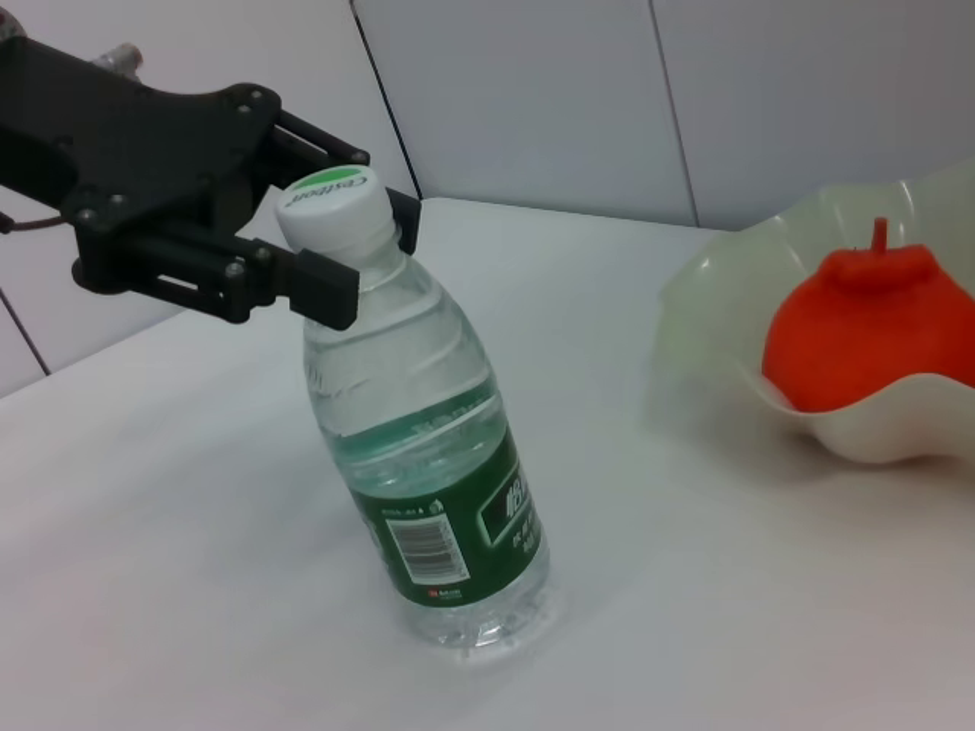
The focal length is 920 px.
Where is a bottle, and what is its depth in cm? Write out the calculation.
Location: (407, 407)
Endpoints: (329, 170), (487, 645)
Span in pixels = sqrt((487 - 329)^2 + (645 - 170)^2) = 501 px
Physical span: about 17.2 cm
Depth = focal length * physical span / span in pixels = 920 * 17.2 / 501 = 31.6 cm
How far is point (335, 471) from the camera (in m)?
0.494
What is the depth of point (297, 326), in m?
0.717
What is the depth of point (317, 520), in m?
0.455
